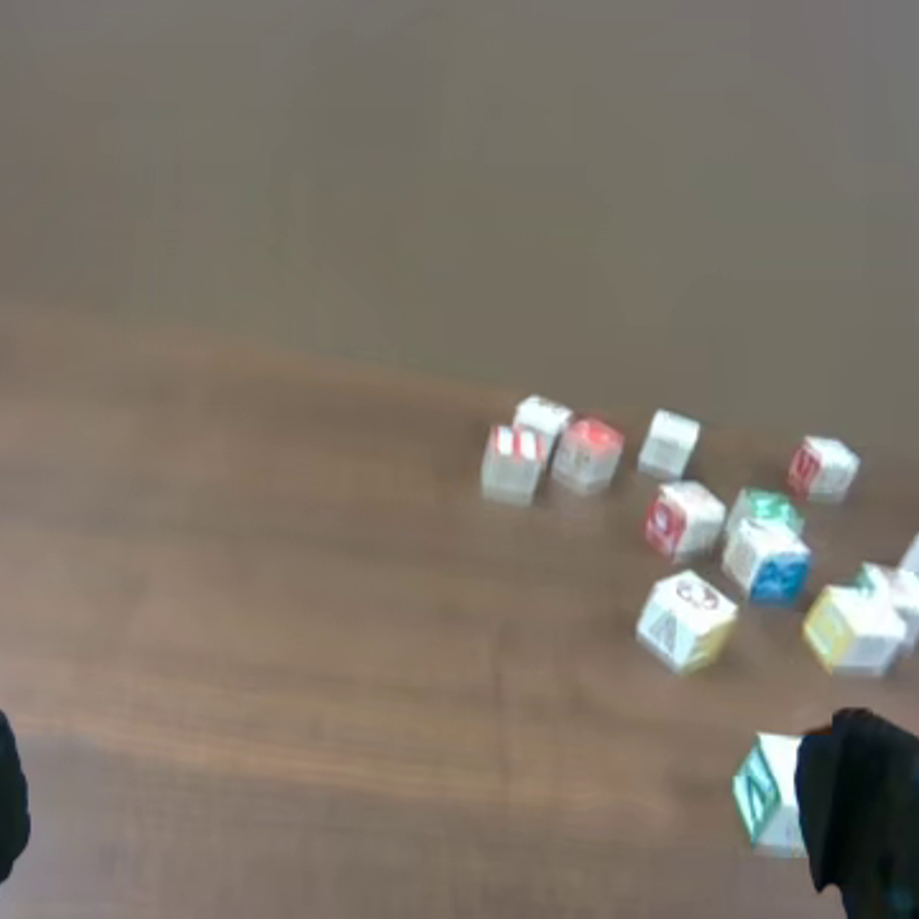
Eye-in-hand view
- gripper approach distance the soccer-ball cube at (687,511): 33 centimetres.
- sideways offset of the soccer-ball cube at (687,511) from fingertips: Right 15 centimetres.
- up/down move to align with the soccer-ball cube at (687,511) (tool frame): Down 16 centimetres.
